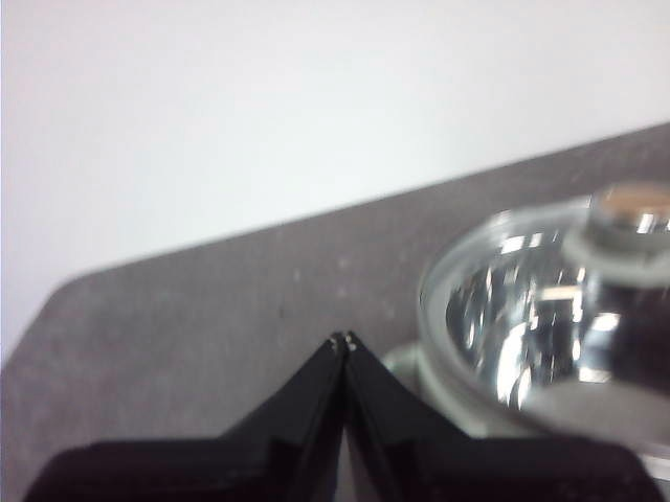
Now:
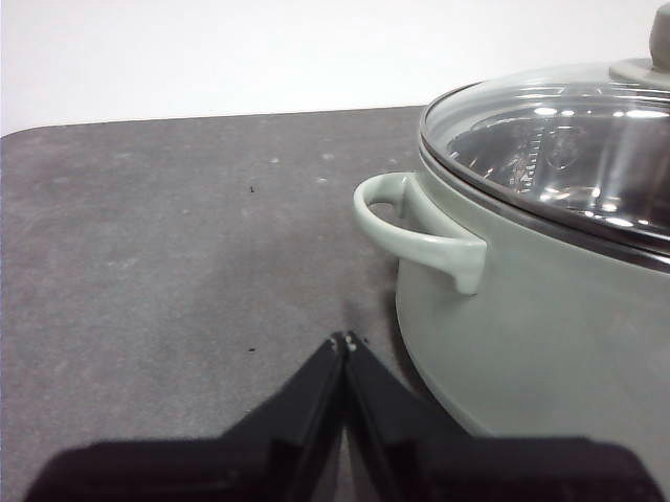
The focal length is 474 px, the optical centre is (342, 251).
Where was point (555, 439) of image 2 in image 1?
on the gripper
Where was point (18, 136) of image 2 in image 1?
[68, 288]
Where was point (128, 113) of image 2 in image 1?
[160, 248]
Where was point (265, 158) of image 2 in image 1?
[288, 276]
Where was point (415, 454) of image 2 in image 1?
on the gripper
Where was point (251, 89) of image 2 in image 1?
[265, 206]
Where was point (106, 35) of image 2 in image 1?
[133, 188]
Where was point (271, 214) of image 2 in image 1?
[302, 339]
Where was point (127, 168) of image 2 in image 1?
[169, 309]
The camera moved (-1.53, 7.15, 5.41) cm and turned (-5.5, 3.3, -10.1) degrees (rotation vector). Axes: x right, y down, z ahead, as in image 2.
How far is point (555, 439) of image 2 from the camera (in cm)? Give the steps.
Match in image 1: it moves with the camera, so can't triangulate
Depth by eye ≈ 5.7 cm
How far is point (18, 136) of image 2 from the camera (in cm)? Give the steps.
Match in image 1: (68, 288)
Lens distortion: small
Corrected for the turn = (68, 288) rotated by (5.5, -3.3, 10.1) degrees = (31, 190)
Shift in y = 190 - 136 = 54 px
Pixels from centre = 190 - 251 = -61 px
Depth = (focal length × move down - pixels from centre × move ahead) / shift = (474 × 7.15 - (-61) × 5.41) / 54 = (3389.1 - (-330.01)) / 54 = 3719.11 / 54 = 68.9 cm
